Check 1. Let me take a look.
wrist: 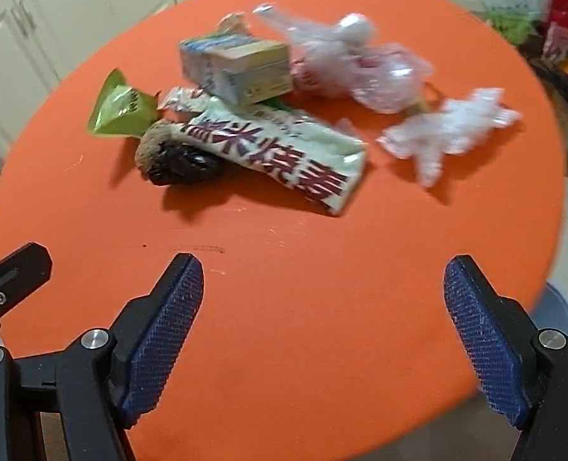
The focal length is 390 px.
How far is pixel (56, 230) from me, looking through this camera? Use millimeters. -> 304 mm
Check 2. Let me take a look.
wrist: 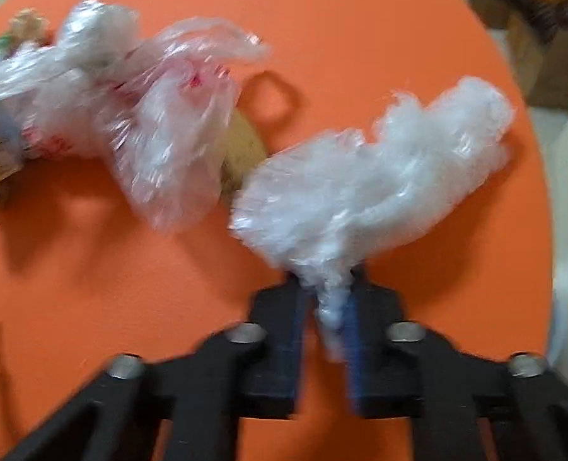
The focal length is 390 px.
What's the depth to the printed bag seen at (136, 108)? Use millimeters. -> 126 mm
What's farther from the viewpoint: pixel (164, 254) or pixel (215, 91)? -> Pixel (164, 254)
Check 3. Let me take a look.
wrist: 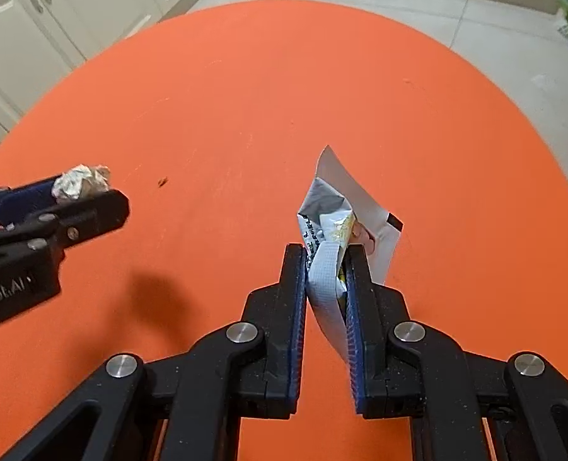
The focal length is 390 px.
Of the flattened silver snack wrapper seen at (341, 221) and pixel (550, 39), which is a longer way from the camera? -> Pixel (550, 39)
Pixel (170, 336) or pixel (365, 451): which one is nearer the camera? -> Pixel (365, 451)
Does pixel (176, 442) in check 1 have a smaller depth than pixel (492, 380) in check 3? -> No
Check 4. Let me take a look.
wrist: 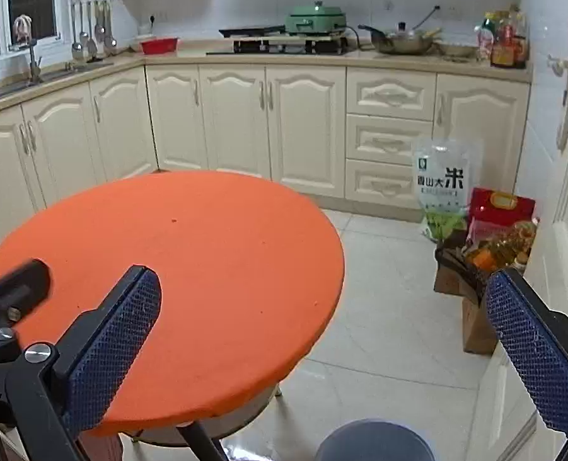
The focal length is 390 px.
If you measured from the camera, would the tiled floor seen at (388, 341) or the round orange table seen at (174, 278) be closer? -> The round orange table
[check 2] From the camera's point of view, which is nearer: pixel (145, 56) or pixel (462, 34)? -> Pixel (145, 56)
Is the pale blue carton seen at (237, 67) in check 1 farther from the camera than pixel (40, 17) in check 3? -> No
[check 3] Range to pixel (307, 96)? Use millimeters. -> 235 mm
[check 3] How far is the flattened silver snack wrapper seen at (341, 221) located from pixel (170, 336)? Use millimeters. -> 126 mm
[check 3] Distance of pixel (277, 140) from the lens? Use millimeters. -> 228 mm
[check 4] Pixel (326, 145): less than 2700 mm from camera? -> Yes
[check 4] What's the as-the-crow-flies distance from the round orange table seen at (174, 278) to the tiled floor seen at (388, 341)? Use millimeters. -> 972 mm
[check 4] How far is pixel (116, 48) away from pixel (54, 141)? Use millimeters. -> 1184 mm
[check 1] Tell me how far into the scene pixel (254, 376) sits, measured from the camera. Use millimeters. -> 209 mm
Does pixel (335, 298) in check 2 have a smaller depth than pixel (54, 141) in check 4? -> Yes
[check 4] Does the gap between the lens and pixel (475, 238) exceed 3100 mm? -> No
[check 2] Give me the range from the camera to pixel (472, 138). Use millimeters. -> 119 mm
